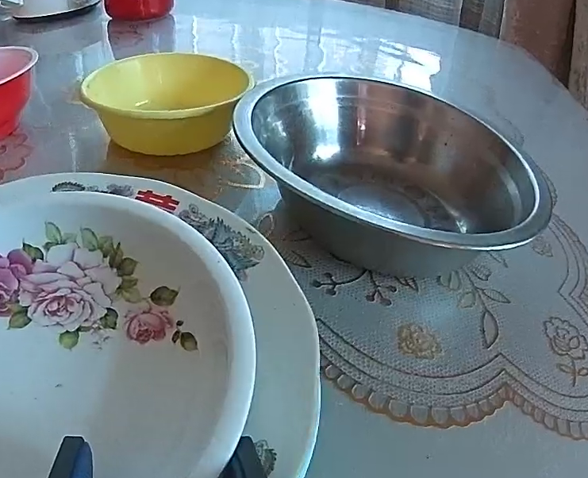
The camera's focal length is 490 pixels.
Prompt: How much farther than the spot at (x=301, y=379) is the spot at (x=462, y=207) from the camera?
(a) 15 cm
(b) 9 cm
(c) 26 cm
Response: (a) 15 cm

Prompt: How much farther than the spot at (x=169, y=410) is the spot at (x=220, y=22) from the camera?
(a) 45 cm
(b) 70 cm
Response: (a) 45 cm

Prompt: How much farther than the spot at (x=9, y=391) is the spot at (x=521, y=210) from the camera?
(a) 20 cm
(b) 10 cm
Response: (b) 10 cm

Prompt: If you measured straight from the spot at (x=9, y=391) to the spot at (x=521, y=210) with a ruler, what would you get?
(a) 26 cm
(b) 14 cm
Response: (a) 26 cm

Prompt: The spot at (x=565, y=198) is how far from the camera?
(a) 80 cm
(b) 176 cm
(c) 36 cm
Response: (c) 36 cm

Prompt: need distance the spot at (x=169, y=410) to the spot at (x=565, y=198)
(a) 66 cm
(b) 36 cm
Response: (b) 36 cm

